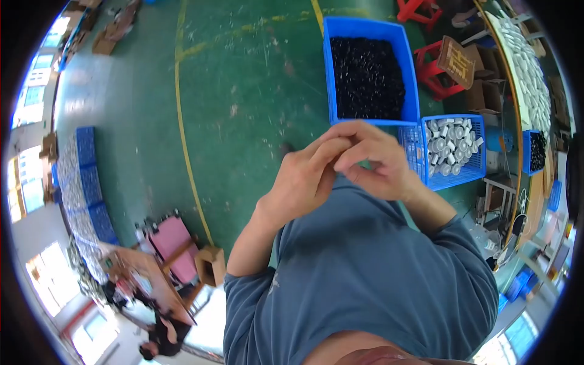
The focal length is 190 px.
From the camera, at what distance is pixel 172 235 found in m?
1.764

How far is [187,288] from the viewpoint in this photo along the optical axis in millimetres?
1712

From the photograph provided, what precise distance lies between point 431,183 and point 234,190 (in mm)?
1582

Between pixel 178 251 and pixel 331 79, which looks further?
pixel 178 251

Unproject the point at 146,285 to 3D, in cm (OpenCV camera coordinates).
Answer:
(-128.2, 90.4, 103.9)

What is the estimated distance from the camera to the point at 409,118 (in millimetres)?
1005

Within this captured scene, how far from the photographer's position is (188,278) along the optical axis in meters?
1.446

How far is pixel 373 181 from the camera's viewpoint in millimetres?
211

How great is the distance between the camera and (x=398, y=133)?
1.322 meters

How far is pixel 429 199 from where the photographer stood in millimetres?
249

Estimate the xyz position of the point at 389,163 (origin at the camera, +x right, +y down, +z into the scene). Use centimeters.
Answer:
(10.3, -1.9, 18.7)

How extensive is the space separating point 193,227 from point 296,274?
1907mm

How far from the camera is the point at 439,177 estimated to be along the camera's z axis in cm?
115.1

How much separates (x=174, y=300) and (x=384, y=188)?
5.552 ft

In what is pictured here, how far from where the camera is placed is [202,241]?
1.781 meters

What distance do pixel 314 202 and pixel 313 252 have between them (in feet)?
0.329

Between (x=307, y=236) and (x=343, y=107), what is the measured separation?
107.4 centimetres

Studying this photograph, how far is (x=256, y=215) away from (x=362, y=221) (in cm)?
18.7

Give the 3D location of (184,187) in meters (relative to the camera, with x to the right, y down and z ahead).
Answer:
(-1.141, 0.072, 1.683)
